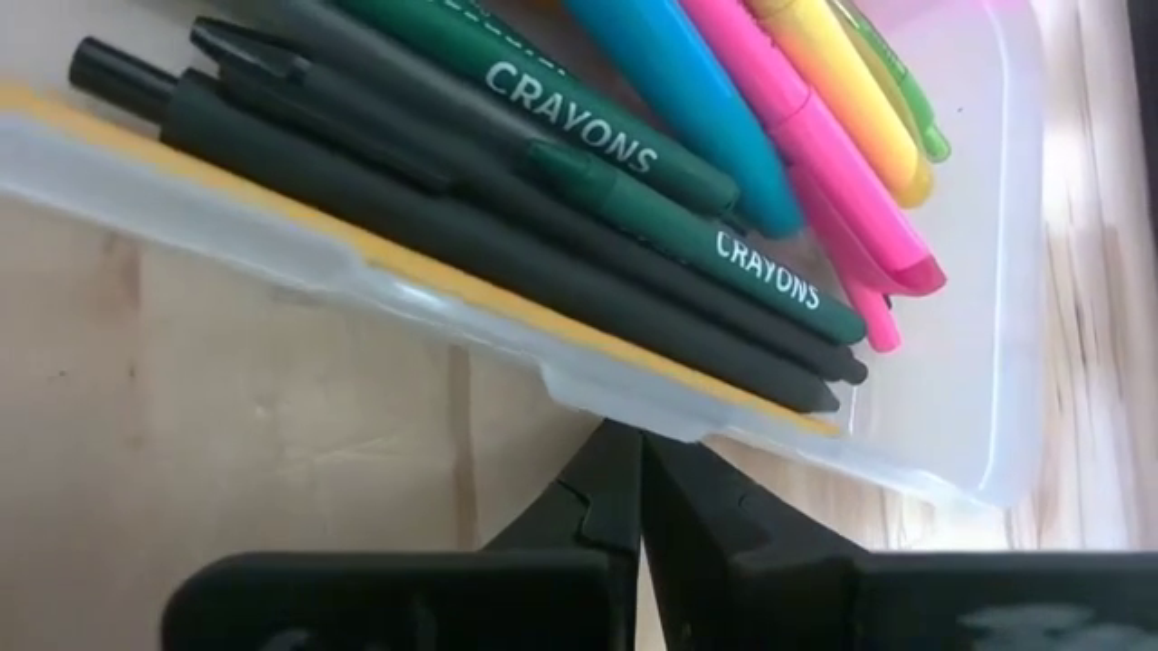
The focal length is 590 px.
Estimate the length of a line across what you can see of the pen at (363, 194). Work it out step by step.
Real size ≈ 12.4 cm
Endpoints: (75, 56), (811, 409)
Apparent size = √((811 - 75)² + (409 - 56)²) = 816 px
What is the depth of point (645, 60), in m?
0.101
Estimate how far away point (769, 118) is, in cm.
11.0
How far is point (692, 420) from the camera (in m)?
0.104
